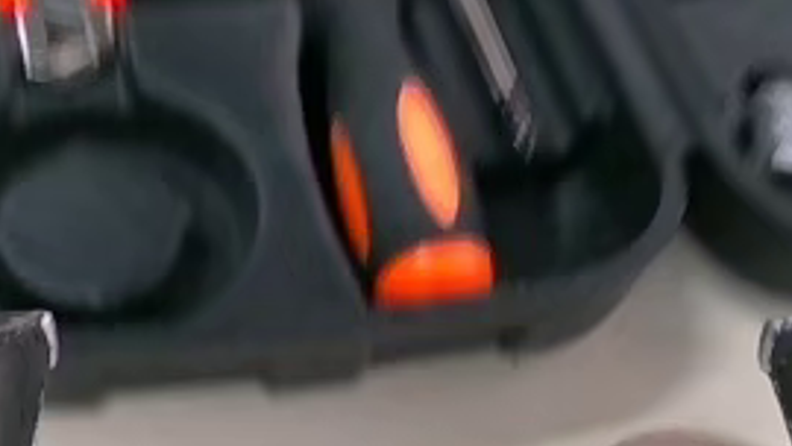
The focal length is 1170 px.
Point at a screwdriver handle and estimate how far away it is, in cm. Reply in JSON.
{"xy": [403, 183], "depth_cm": 20.9}
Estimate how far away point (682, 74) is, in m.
0.228
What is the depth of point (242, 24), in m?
0.227
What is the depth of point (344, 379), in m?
0.197
